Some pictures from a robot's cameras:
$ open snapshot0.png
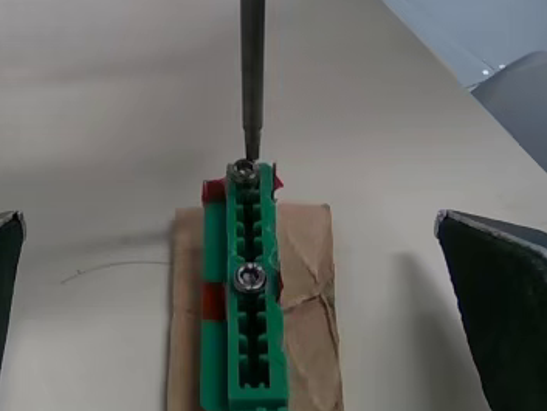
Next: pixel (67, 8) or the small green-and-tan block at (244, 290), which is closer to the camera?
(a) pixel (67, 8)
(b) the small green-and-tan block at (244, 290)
b

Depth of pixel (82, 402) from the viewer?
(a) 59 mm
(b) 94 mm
b

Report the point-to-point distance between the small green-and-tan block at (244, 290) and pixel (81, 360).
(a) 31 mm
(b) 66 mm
a

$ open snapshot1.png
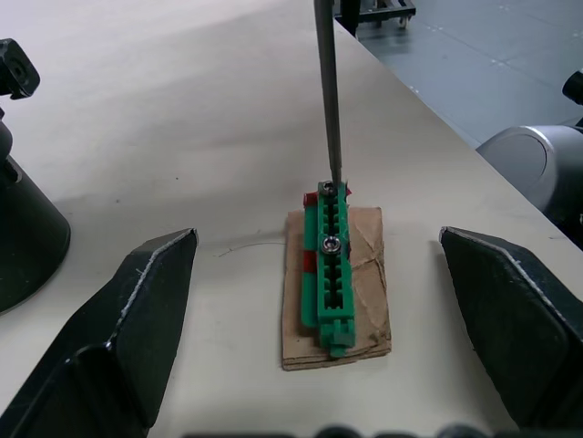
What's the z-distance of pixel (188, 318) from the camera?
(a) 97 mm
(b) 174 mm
a

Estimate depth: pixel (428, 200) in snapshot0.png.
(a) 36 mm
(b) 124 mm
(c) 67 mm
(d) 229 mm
b

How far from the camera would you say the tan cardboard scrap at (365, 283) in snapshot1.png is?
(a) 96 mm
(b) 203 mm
a

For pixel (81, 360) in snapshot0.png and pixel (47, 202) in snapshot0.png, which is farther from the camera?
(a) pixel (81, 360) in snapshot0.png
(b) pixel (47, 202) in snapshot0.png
b

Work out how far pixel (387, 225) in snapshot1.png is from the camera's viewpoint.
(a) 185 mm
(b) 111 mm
b

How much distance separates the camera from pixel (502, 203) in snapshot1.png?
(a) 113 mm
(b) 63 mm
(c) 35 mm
a

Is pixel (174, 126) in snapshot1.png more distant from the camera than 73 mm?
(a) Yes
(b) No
a

